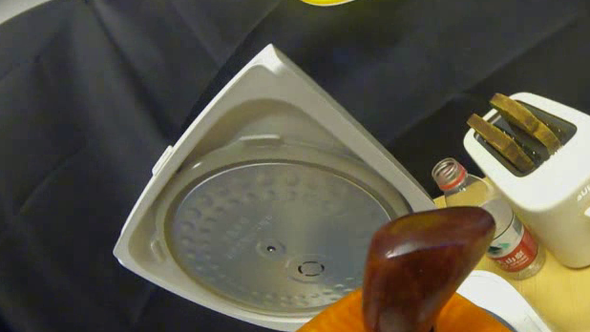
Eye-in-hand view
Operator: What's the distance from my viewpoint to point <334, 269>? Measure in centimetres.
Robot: 22.5
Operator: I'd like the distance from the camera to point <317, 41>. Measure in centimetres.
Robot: 54.7
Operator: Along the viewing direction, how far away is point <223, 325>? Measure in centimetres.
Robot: 94.7
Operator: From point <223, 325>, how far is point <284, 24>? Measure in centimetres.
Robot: 104.8
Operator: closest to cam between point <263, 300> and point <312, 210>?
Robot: point <312, 210>
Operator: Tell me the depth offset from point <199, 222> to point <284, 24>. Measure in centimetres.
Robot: 35.5
